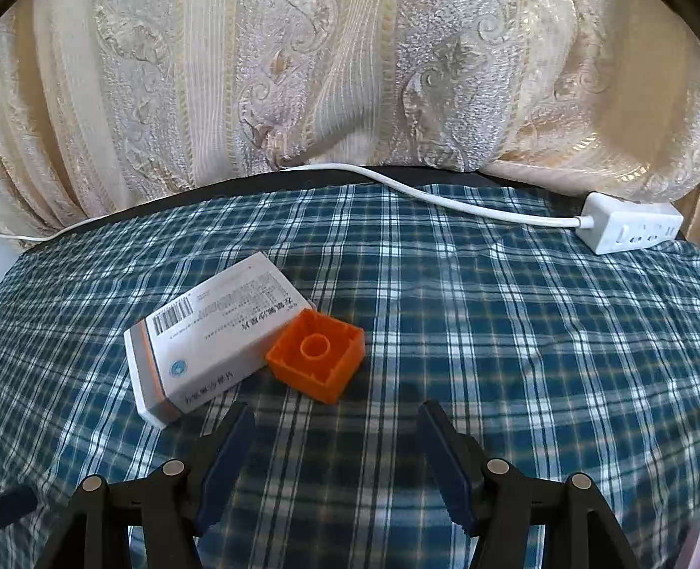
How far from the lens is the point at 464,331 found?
153 mm

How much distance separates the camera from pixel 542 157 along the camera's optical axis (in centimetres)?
22.8

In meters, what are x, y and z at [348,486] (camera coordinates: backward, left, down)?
(-0.102, 0.000, 0.079)

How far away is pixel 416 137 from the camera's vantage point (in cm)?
24.7

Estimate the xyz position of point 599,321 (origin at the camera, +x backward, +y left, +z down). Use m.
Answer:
(-0.146, -0.159, 0.017)

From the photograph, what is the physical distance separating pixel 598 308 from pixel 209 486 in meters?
0.23

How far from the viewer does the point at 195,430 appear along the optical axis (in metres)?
0.12

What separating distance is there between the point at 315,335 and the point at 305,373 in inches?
0.69

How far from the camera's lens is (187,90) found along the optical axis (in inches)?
9.46

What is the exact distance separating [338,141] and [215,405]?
260mm

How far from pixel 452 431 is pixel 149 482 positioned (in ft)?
0.30

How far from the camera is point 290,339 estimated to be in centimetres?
13.1

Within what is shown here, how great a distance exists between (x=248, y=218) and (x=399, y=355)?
0.19m

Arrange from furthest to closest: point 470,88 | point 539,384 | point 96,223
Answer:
point 96,223
point 470,88
point 539,384

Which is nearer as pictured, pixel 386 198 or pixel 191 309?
pixel 191 309

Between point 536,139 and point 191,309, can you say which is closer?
point 191,309

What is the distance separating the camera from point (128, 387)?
14.0cm

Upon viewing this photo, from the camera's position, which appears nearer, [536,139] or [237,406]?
[237,406]

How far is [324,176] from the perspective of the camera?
299mm

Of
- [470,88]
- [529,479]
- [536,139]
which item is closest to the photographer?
[529,479]

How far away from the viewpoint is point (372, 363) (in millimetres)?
144

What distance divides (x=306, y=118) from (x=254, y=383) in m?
0.24

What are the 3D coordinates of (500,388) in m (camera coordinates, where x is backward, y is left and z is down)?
(-0.126, -0.072, 0.047)
